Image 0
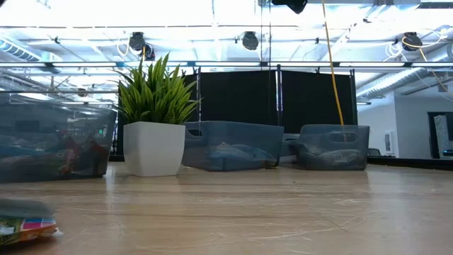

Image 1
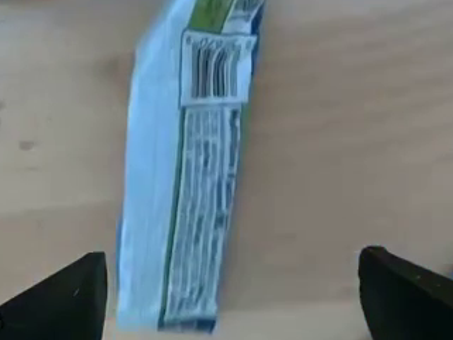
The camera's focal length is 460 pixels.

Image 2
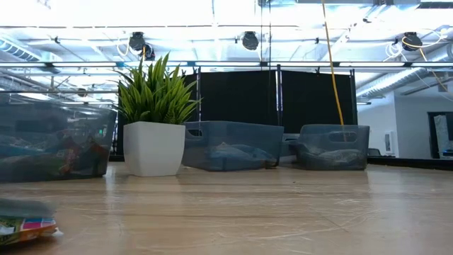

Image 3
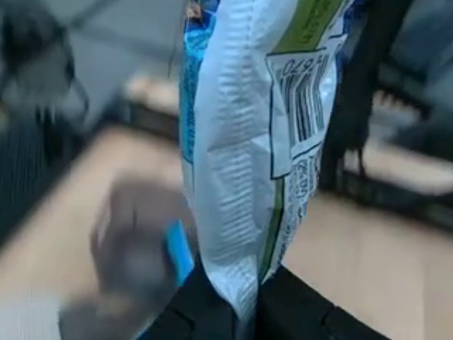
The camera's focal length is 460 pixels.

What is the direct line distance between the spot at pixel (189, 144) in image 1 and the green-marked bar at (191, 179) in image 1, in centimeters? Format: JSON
{"value_cm": 1.0}
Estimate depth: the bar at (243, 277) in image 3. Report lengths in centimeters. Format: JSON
{"value_cm": 8.3}
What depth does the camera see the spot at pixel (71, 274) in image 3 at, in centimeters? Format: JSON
{"value_cm": 55.3}
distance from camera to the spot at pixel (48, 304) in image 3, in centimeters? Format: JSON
{"value_cm": 51.5}
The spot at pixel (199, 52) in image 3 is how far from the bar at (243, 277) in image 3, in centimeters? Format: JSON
{"value_cm": 4.0}
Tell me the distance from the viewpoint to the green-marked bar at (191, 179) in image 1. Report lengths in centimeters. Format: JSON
{"value_cm": 12.6}
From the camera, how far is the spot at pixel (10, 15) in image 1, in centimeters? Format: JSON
{"value_cm": 14.1}
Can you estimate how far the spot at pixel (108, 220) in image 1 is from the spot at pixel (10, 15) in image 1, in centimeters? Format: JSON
{"value_cm": 7.5}
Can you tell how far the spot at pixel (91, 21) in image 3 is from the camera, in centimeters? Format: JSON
{"value_cm": 294.4}
